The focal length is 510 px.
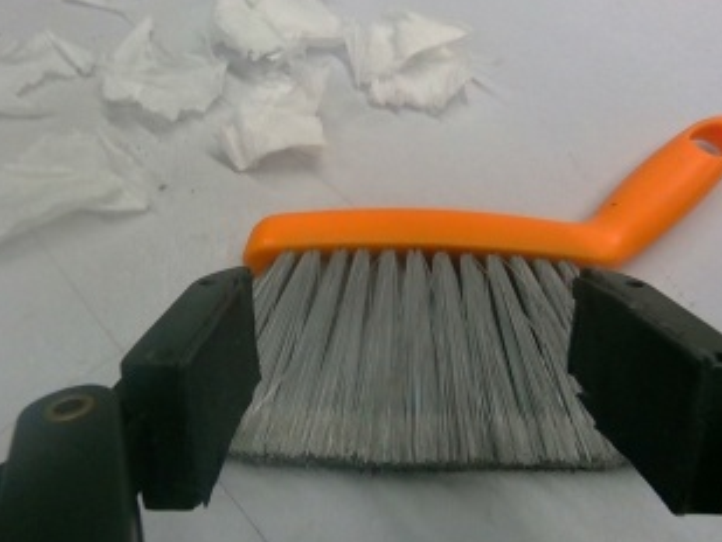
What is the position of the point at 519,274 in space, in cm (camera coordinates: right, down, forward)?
(4.9, 0.1, 15.4)

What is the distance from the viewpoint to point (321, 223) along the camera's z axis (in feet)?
0.54

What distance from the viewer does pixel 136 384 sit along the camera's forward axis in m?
0.07

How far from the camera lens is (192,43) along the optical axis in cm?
23.9

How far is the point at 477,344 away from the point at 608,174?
0.384 ft

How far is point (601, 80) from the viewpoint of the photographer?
0.784 feet

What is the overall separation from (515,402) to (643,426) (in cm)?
4.1

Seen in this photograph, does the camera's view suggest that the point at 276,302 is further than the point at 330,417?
Yes

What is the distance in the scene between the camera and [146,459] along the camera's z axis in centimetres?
6.8

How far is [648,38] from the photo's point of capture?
26.1cm

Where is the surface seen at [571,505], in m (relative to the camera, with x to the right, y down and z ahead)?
(0.054, 0.060, 0.128)

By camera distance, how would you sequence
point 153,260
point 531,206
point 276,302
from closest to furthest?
1. point 276,302
2. point 153,260
3. point 531,206

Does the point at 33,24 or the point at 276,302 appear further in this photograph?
the point at 33,24

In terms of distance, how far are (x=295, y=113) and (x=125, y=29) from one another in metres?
0.11

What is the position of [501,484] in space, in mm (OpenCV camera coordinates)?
(36, 56, 131)

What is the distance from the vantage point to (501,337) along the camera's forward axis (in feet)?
0.44

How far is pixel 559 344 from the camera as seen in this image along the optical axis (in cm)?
13.1

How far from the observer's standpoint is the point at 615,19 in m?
0.27

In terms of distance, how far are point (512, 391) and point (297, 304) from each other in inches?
2.43

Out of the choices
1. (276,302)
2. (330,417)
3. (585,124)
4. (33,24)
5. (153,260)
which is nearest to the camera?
(330,417)

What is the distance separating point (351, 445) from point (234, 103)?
0.15 m

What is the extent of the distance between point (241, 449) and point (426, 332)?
5.5 cm

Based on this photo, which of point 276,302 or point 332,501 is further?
point 276,302
